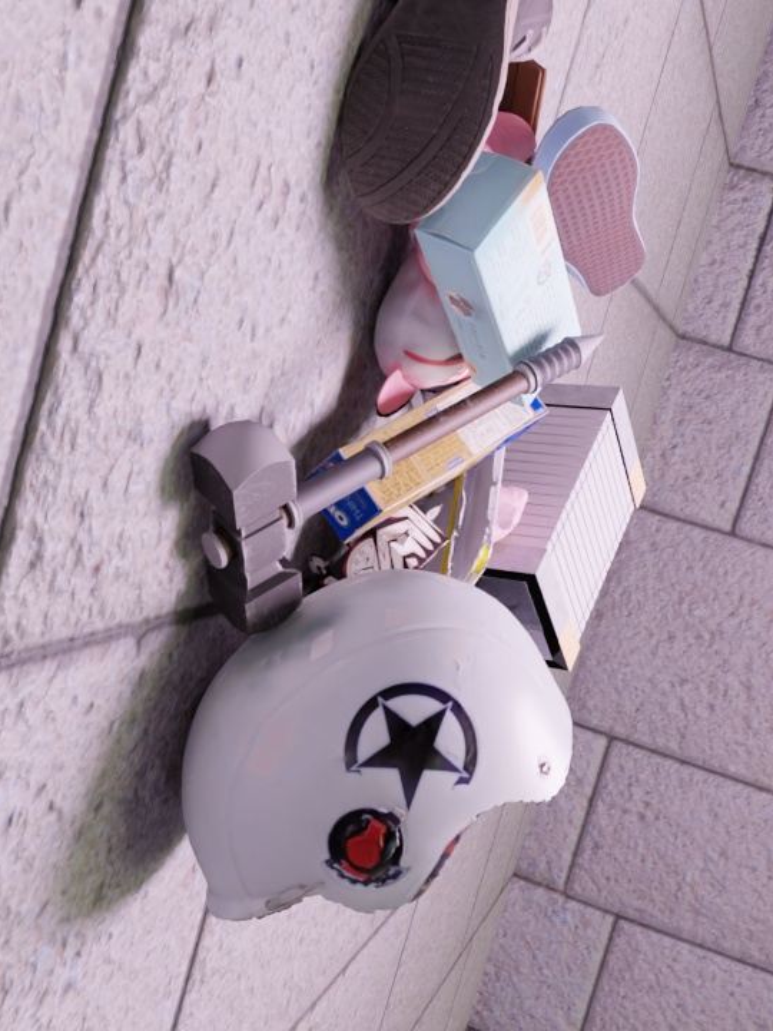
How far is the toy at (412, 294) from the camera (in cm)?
94.8
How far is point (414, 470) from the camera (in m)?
0.932
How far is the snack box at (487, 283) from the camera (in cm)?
87.8
